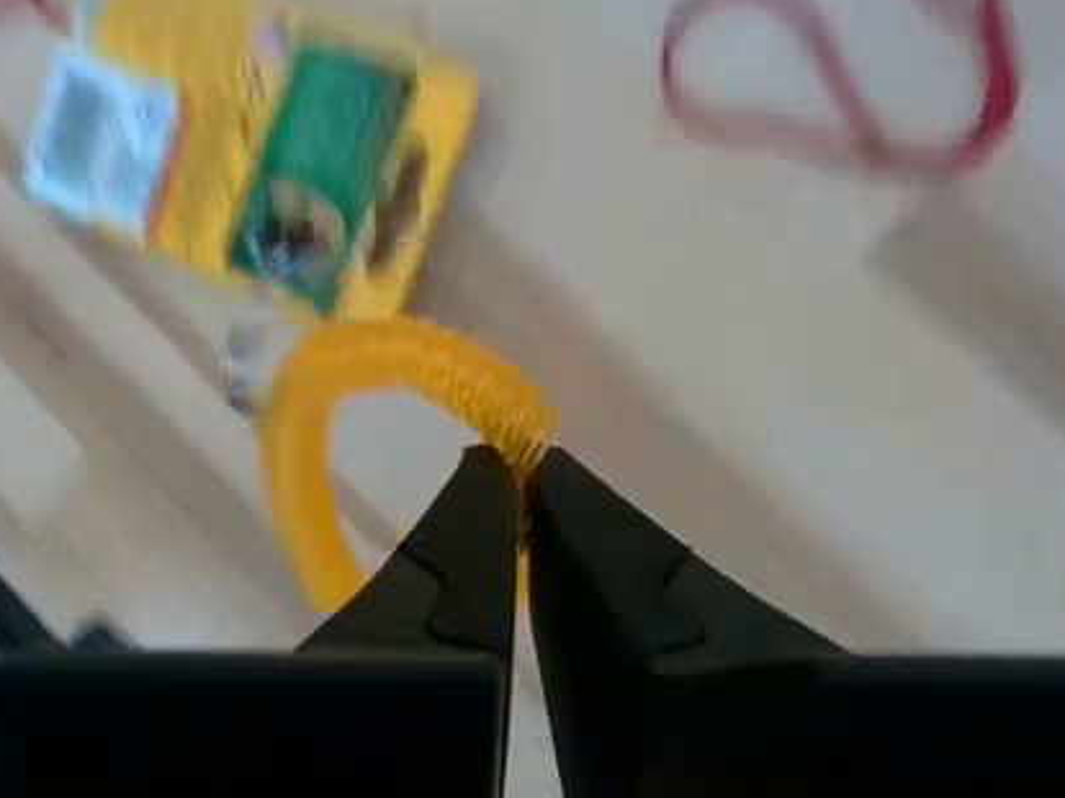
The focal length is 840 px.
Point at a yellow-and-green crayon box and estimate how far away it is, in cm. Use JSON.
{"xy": [250, 132], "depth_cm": 20.8}
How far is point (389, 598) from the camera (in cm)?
6.6
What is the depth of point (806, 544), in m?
0.19
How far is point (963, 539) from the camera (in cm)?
18.4
